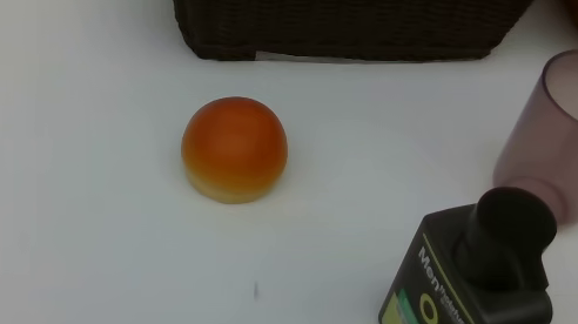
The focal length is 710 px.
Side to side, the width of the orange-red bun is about 0.065 m.
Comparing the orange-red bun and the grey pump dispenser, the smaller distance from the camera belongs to the grey pump dispenser.
